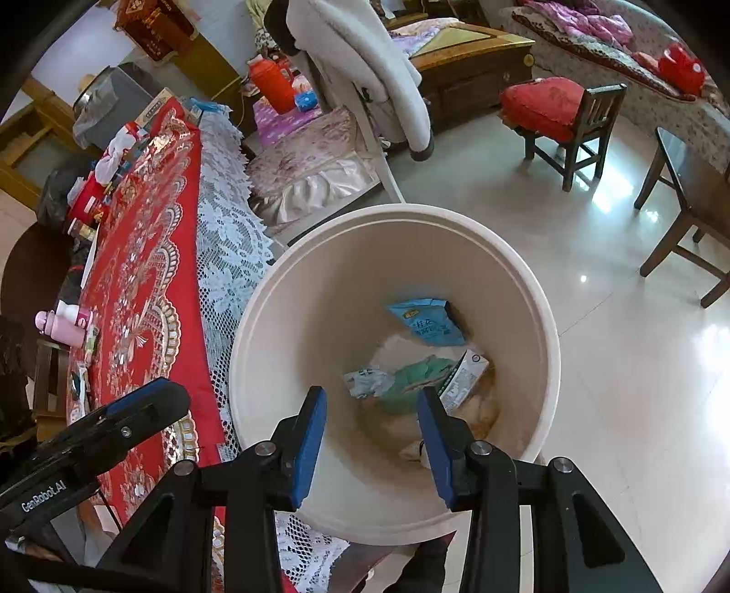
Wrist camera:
Depth to the surface at 249,332, please. Answer in centimeters. Return JSON.
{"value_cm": 25.2}
Can you tell how far the surface at 492,336 is from the camera, in centimeters? Return JSON.
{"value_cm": 30.5}
How far off is the surface at 324,281 from whoever took this picture, in centimeters? Return JSON.
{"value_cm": 29.6}
Which is at a greater distance from the camera, the surface at 572,274 or the surface at 497,376? Return JSON.
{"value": "surface at 572,274"}
How far is the surface at 314,428 from me, looking through this camera, in centimeters? Return JSON.
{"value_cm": 10.0}
What's the distance to the surface at 594,367 from the camera position, in centimeters? Return JSON.
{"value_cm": 66.4}
Give me the direct distance from the surface at 324,281 to the surface at 594,367. Answer in centimeters. Return JSON.
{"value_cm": 86.1}
